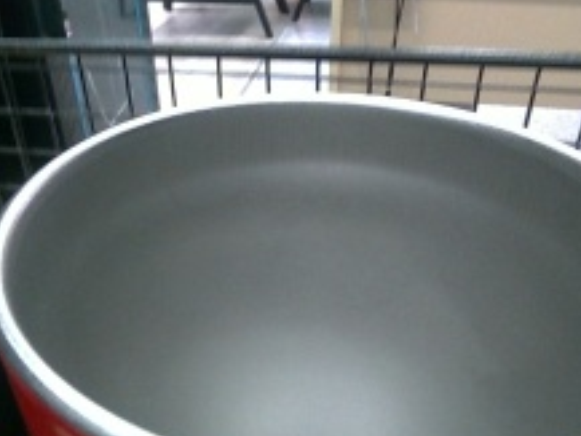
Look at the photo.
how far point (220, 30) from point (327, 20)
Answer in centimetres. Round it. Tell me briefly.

About 62 centimeters.

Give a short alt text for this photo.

Empty round cookware, seen up close

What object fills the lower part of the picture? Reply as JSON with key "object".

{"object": "pot"}

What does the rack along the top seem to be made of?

It seems to be made of dark metal wire.

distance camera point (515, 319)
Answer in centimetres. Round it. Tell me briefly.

About 11 centimeters.

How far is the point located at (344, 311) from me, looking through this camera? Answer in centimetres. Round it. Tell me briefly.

Looks like 13 centimeters.

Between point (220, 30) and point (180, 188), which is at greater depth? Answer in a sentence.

Point (220, 30) is further.

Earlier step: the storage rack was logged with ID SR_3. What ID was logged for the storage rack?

SR_3

